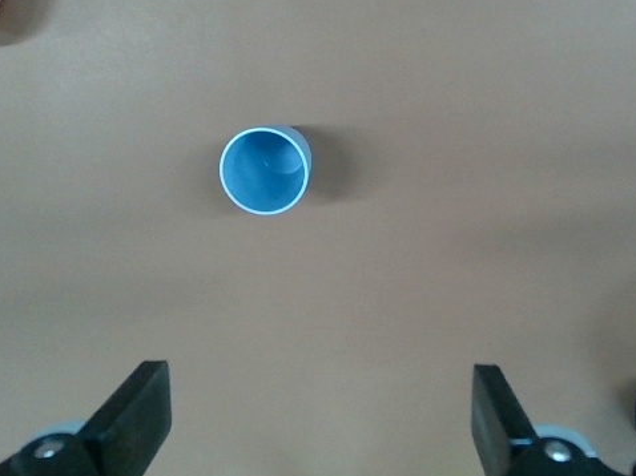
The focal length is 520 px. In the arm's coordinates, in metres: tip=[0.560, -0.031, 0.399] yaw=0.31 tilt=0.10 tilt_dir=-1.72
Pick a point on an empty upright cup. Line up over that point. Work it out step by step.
Empty upright cup: pixel (264, 170)
Where the gripper would land: (363, 167)
Error right in the picture ≈ -0.106 m
Error up in the picture ≈ -0.001 m
Picture right, in the arm's axes = (cos(yaw), sin(yaw)) = (cos(0.31), sin(0.31)) = (0.952, 0.305)
Picture up, in the arm's axes = (-sin(yaw), cos(yaw)) = (-0.305, 0.952)
Move = error right * picture right + error up * picture up = -0.106 * (0.952, 0.305) + (-0.001) * (-0.305, 0.952) = (-0.101, -0.033) m
New position = tip + move = (0.560, -0.031) + (-0.101, -0.033) = (0.459, -0.064) m
Distance to move = sqrt((-0.101)^2 + (-0.033)^2) = 0.106 m
Lined up before moving (within 0.02 m)? 0.106 >= 0.02, so no
